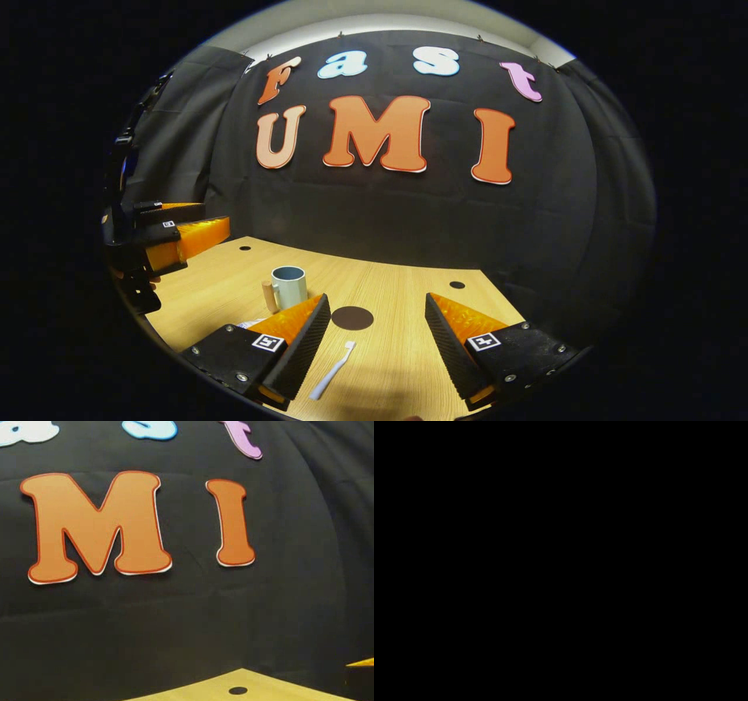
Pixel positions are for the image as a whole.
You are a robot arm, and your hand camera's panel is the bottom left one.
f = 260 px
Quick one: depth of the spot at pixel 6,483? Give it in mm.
545 mm from the camera.
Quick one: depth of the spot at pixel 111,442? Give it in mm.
722 mm from the camera.
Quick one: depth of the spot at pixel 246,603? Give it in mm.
804 mm from the camera.
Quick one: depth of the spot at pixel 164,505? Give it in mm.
736 mm from the camera.
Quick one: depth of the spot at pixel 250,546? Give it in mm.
858 mm from the camera.
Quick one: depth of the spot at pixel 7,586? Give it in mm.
494 mm from the camera.
